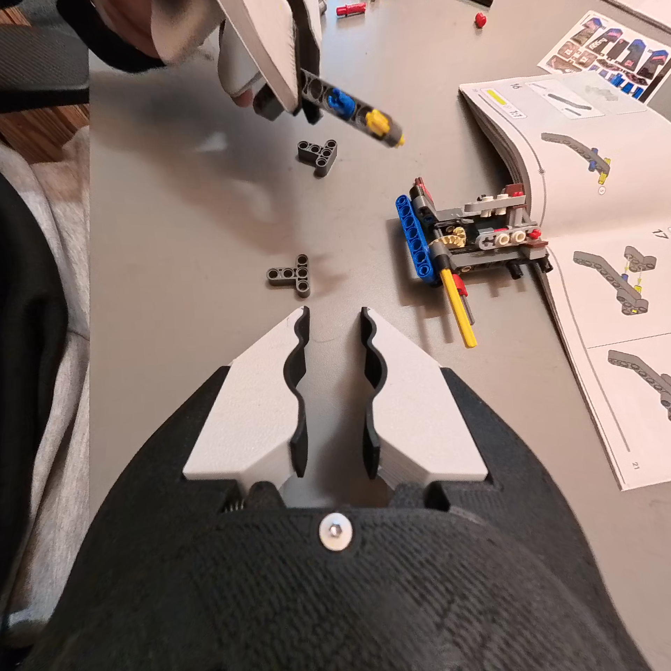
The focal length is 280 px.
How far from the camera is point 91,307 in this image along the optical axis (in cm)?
15.5

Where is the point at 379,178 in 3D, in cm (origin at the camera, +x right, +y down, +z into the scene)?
(2.8, -10.1, 18.1)

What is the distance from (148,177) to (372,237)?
147 millimetres

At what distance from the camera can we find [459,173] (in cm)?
18.3

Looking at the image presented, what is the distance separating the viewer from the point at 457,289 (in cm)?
13.7

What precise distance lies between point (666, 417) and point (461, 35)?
0.293m

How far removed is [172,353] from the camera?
0.488 ft

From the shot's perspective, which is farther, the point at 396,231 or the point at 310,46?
the point at 396,231

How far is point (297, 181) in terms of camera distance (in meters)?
0.180

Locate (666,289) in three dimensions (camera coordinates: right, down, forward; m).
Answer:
(0.183, -0.026, 0.156)

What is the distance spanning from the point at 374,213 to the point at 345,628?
0.588 feet

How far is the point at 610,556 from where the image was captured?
125 mm

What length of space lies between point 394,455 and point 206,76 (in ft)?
0.908

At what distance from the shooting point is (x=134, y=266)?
0.162 metres

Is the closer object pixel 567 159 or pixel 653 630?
pixel 653 630

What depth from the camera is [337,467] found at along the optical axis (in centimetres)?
13.5

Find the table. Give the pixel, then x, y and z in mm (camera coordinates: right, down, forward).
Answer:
(181, 254), at (-90, -48, 165)

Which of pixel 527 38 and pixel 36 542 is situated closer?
pixel 36 542
